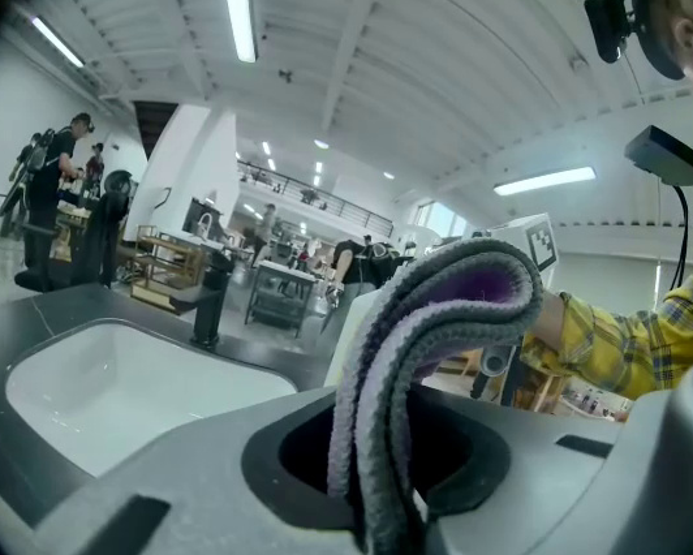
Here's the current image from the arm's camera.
(1) Tell me by how much the spot at (x=219, y=246) is farther from the camera than the folded cloth at pixel (x=437, y=332). (in meters) Just the number.
Solution: 2.35
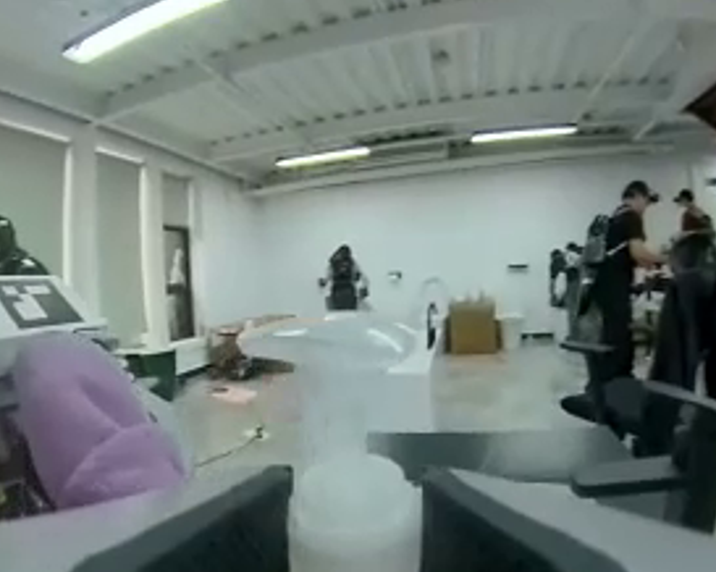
(2) Tell me by how much the spot at (x=268, y=203) is farther from the camera than the spot at (x=253, y=69). (in meters) Just the number.
Solution: 2.72
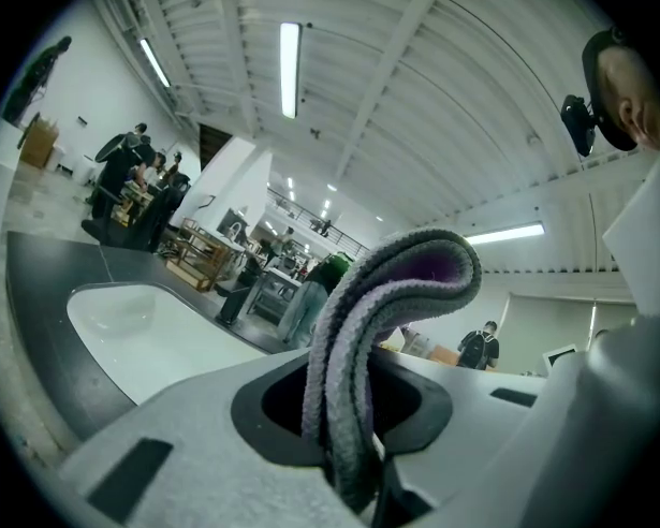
(3) Tell me by how much the spot at (x=231, y=314) is farther from the camera than the spot at (x=226, y=349). (in meters) Just the number.
Solution: 0.08
